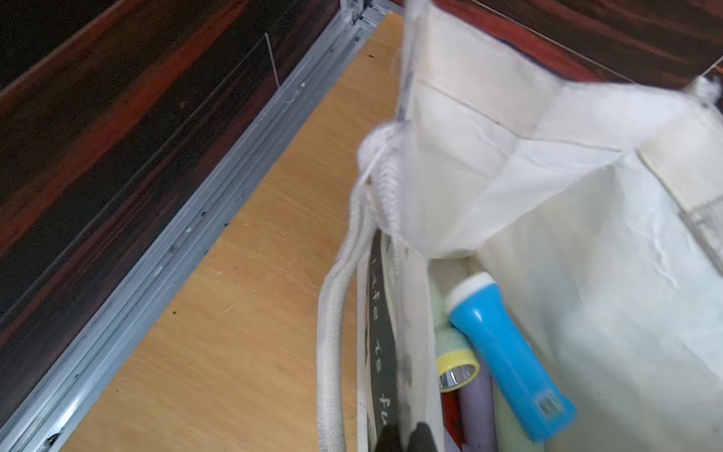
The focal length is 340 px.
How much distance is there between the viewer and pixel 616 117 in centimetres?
12.6

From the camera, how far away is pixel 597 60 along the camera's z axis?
42.9cm

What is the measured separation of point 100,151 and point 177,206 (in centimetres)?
11.3

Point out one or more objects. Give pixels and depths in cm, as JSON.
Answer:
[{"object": "aluminium rail", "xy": [178, 260], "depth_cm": 39.7}]

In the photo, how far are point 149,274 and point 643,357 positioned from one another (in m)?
0.449

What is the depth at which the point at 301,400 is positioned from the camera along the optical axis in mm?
306

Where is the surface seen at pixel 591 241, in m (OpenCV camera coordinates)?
(0.127, 0.008, 0.172)

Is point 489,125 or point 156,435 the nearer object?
point 489,125

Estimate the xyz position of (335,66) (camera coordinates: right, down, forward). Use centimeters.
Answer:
(-3.4, -20.9, 49.4)

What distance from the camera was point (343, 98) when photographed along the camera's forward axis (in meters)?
0.445

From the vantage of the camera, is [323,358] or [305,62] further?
[305,62]

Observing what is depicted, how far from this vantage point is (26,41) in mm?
235

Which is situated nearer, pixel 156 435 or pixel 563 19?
pixel 156 435

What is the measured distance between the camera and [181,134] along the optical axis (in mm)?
377

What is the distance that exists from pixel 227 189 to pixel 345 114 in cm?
16.7

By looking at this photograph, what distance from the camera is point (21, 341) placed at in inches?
12.55

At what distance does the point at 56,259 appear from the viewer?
1.034 ft

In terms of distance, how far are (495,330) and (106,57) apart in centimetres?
33.9
